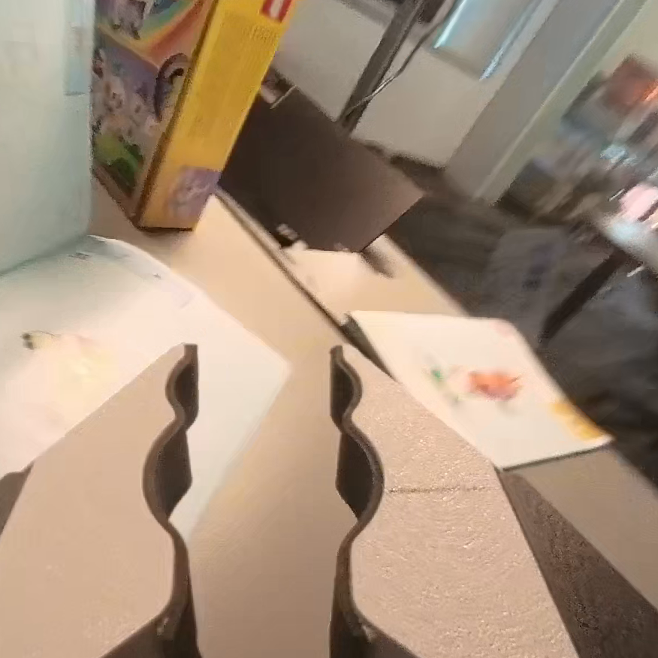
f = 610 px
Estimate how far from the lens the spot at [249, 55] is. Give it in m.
0.320 metres.
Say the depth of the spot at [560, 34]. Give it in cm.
495.3 centimetres.
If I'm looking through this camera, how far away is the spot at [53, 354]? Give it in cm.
22.1 centimetres.
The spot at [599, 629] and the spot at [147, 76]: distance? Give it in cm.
32.6 centimetres.
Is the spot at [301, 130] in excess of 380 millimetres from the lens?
Yes.
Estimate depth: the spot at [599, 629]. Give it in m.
0.070 metres.
